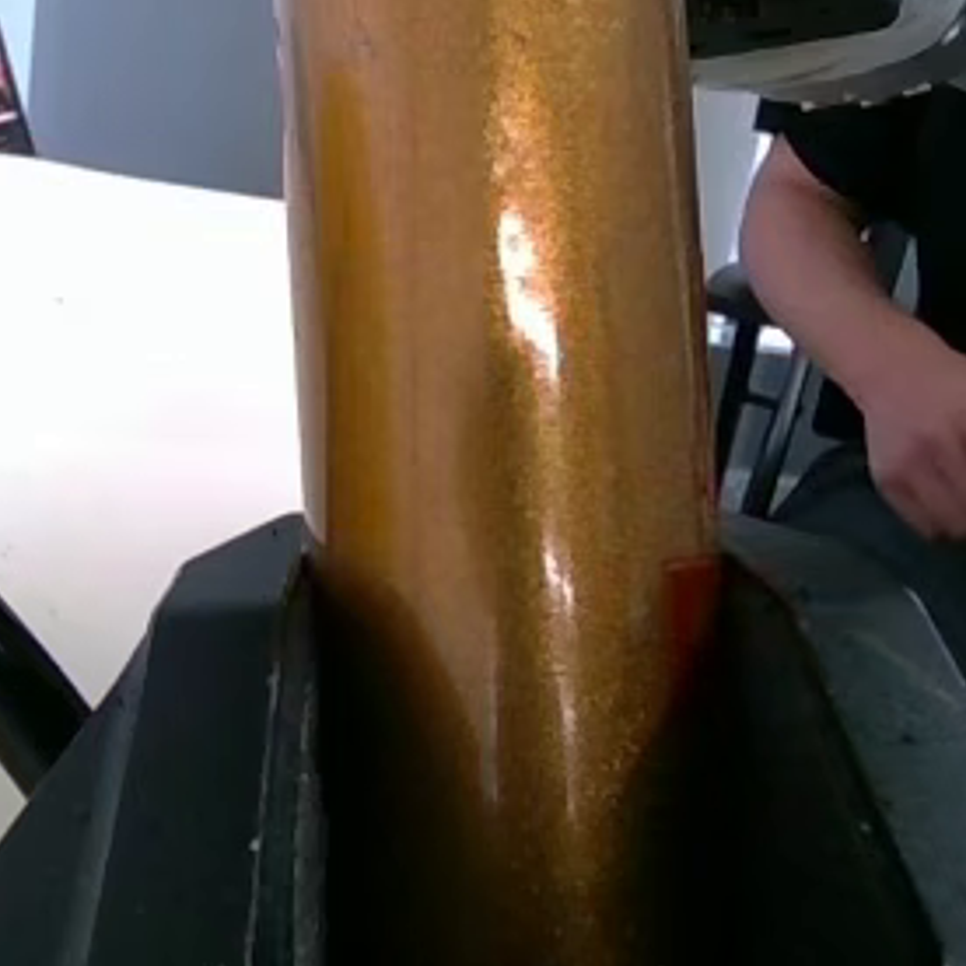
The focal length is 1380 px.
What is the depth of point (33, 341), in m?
0.429
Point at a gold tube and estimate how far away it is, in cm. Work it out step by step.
Position in the image: (498, 330)
Endpoints: (307, 419), (705, 398)
Apparent size = √((705 - 307)² + (419 - 398)²) = 399 px
Physical size ≈ 2.4 cm
Depth = focal length · physical size / apparent size = 1380 · 2.4 / 399 = 8.3 cm
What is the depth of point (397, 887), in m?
0.078
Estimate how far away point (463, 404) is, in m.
0.080
